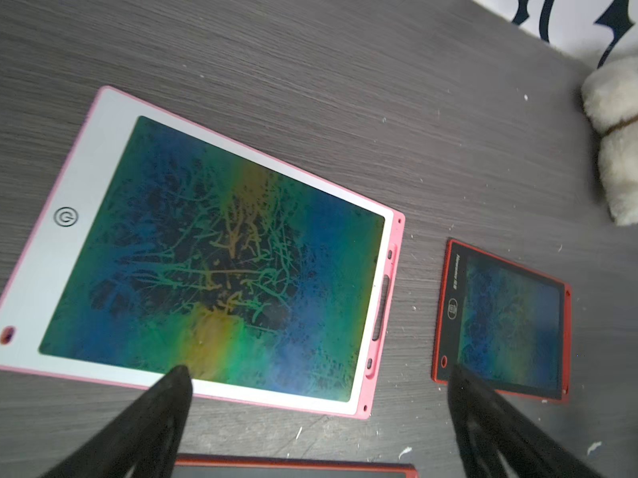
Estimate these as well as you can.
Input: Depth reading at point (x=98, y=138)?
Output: 19 centimeters
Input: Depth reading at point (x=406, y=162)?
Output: 30 centimeters
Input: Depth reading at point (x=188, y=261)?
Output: 21 centimeters
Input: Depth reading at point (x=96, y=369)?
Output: 18 centimeters
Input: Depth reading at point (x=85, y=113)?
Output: 19 centimeters
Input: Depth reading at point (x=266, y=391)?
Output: 22 centimeters
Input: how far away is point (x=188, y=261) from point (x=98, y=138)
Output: 11 centimeters
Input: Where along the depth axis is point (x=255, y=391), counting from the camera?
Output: 22 centimeters
